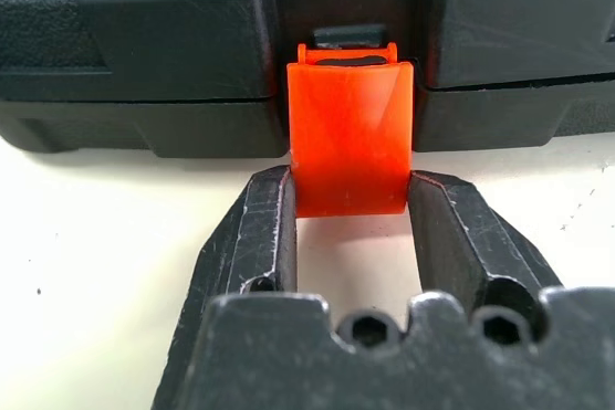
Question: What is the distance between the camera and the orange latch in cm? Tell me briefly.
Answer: From where the picture was taken, the orange latch is about 9 centimeters away.

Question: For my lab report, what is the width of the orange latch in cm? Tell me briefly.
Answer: The estimated width of the orange latch is 3 centimeters.

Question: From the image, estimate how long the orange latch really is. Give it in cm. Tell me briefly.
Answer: The span of the orange latch along its longest direction is 4 centimeters.

